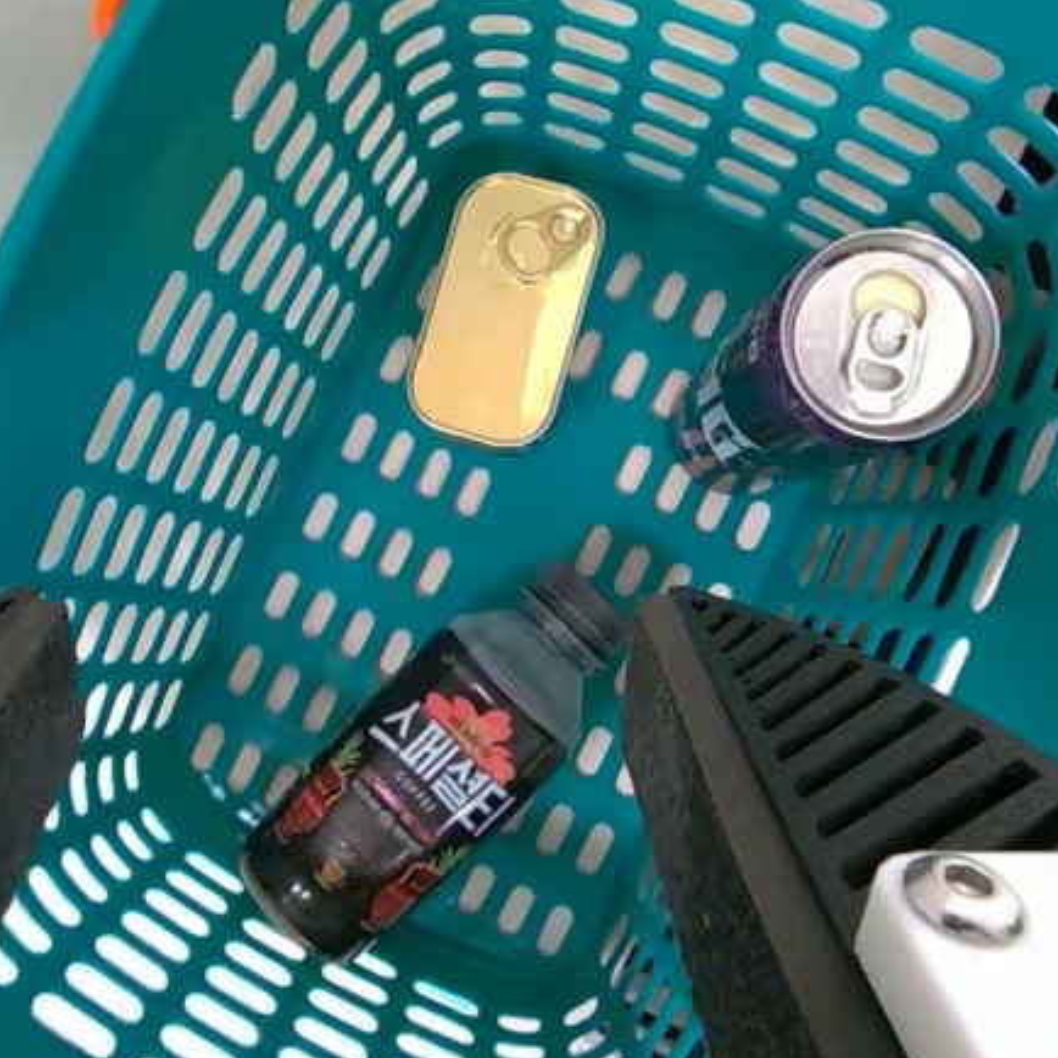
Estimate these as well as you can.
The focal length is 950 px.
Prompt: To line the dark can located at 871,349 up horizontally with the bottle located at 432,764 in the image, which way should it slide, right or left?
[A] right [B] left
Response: [B]

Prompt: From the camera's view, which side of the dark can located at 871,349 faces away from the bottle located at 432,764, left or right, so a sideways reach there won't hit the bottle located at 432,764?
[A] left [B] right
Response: [B]

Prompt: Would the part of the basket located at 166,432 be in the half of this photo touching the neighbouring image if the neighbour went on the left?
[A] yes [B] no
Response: [A]

